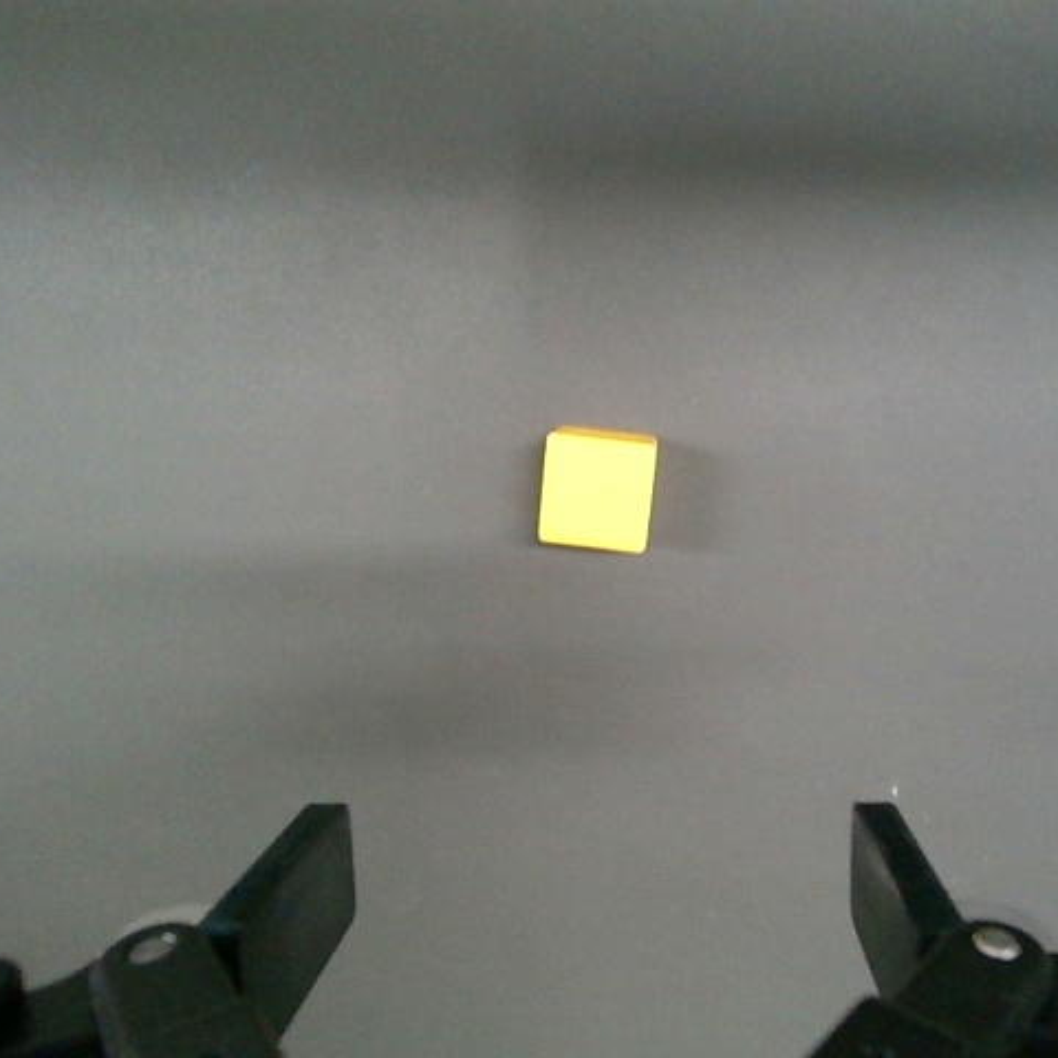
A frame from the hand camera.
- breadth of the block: 0.05 m
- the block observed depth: 0.38 m
